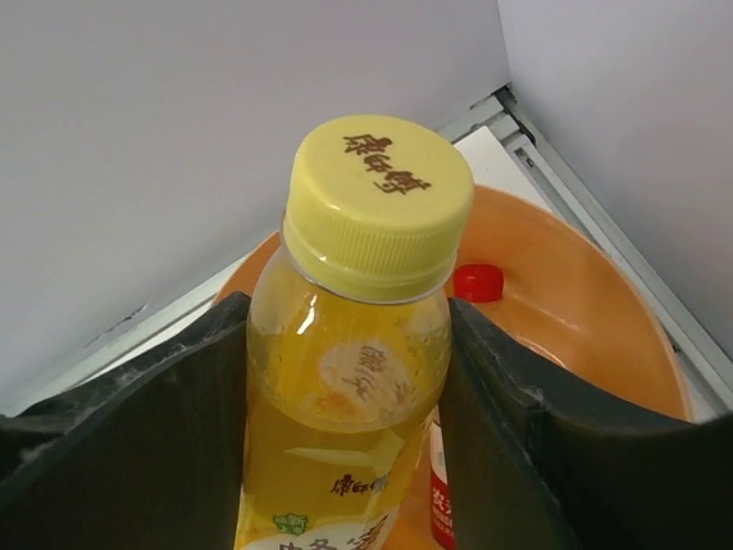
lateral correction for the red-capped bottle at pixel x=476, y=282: Right.
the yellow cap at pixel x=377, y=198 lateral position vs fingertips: Right 0.006m.
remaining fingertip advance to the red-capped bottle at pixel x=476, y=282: 0.124m.
